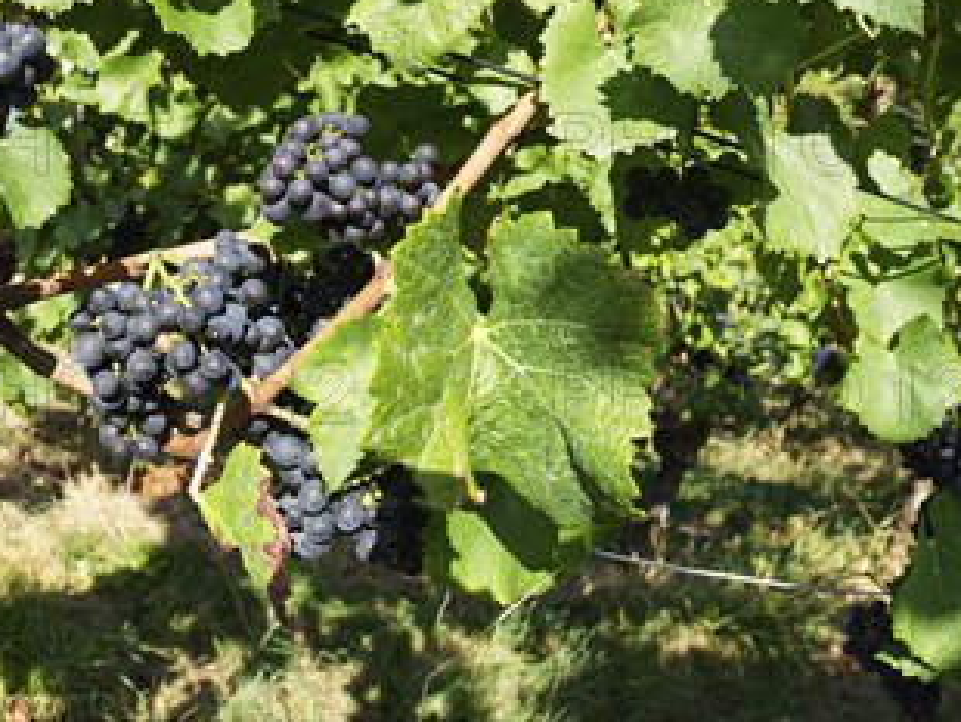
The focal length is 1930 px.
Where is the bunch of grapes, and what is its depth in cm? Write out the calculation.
Location: (175, 345)
Opposite edges: (91, 404), (265, 277)
Span in the image = sqrt((265 - 91)**2 + (404 - 277)**2) = 215 px
Physical span ~ 9.7 cm
Distance = focal length * physical span / span in the image = 1930 * 9.7 / 215 = 87.1 cm
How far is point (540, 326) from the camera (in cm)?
81.8
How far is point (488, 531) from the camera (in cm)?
87.1
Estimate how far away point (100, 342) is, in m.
0.868
